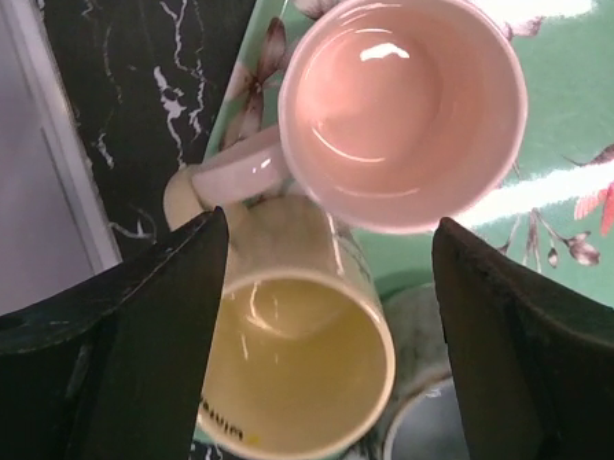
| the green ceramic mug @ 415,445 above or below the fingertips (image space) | Below |
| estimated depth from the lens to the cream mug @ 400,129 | 27.4 cm |
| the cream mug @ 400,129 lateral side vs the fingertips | Right |
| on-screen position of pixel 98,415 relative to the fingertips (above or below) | Below |
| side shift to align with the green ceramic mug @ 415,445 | Right 4.0 cm |
